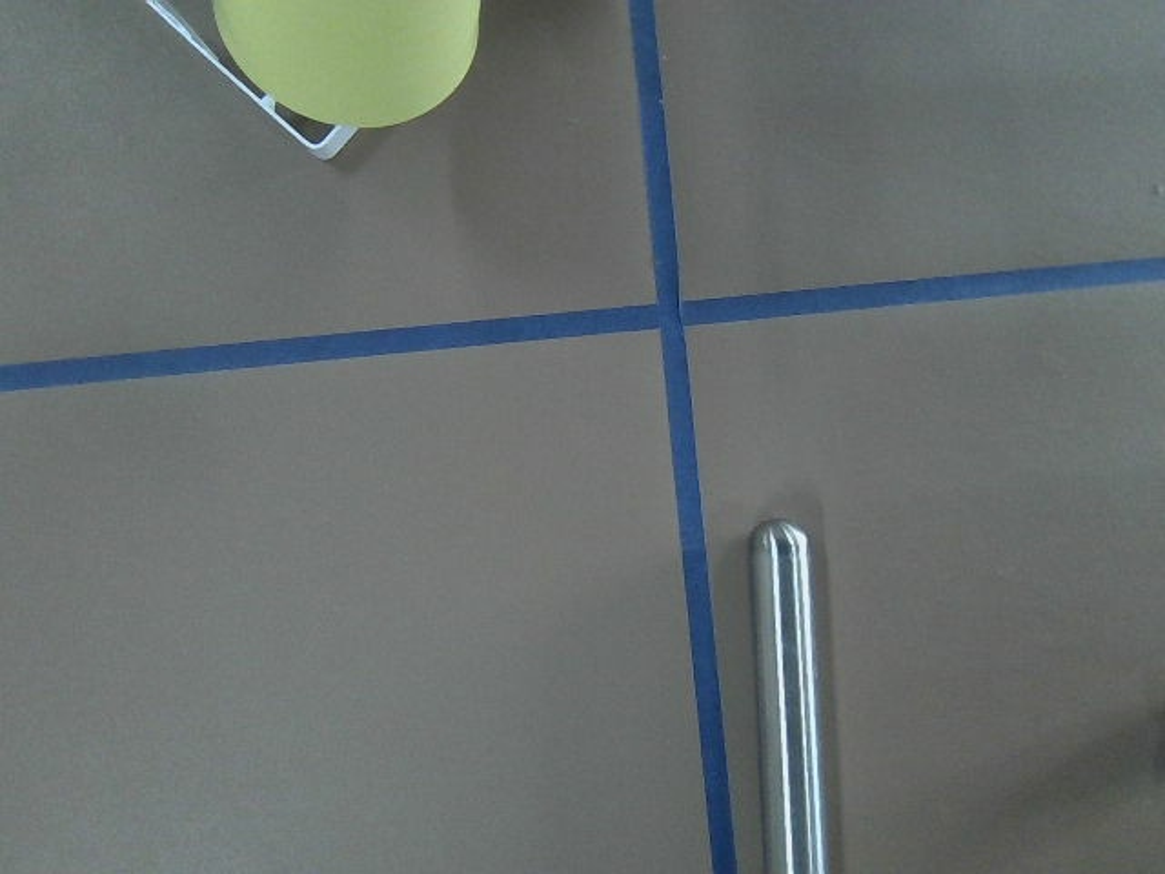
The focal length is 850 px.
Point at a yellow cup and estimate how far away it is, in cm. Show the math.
Position in the image: (341, 62)
Edges: (237, 63), (470, 63)
Apparent span = 470 - 237 = 233 px
True span ≈ 6.4 cm
Depth = focal length · true span / apparent span = 850 · 6.4 / 233 = 23.3 cm
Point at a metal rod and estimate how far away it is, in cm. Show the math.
Position in the image: (783, 583)
Edges: (758, 699), (816, 696)
Apparent span = √((816 - 758)² + (699 - 696)²) = 58 px
True span ≈ 2.3 cm
Depth = focal length · true span / apparent span = 850 · 2.3 / 58 = 33.7 cm
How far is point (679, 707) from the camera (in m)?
0.336
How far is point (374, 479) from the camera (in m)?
0.327
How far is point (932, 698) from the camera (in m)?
0.342
